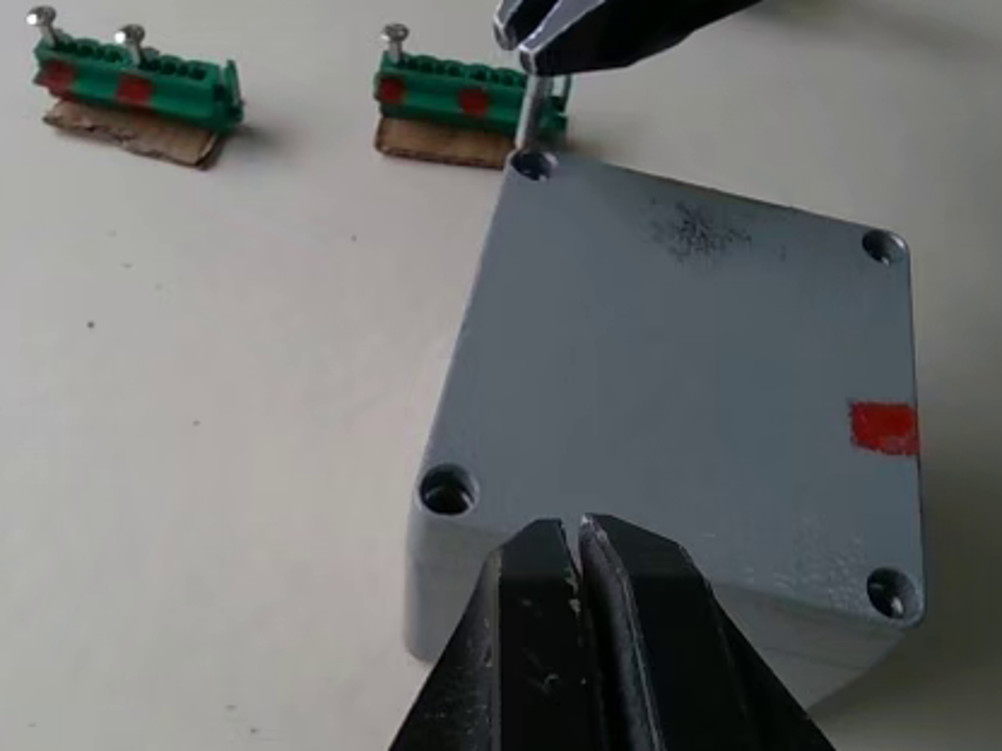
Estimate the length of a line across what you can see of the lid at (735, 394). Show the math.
Actual span ≈ 7.1 cm
Edge pixels: (460, 330), (915, 436)
Span in pixels = √((915 - 460)² + (436 - 330)²) = 467 px
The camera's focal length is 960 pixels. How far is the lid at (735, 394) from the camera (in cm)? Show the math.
Distance = focal length · actual span / span in pixels = 960 · 7.1 / 467 = 14.6 cm
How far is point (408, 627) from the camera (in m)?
0.165
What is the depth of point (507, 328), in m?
0.147
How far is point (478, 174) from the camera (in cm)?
24.3
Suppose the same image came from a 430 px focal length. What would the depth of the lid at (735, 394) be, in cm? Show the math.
Distance = focal length · actual span / span in pixels = 430 · 7.1 / 467 = 6.5 cm
